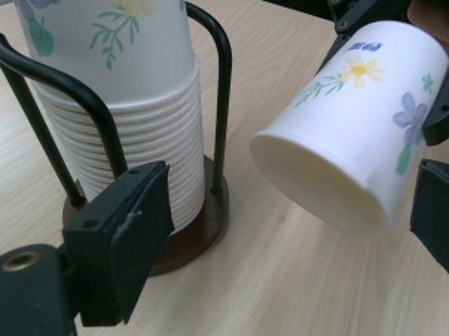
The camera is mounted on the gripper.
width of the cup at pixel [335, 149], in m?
approximately 0.055 m
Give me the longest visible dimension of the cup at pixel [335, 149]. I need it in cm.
approximately 9.1 cm
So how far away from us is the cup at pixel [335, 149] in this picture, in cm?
approximately 10.9 cm
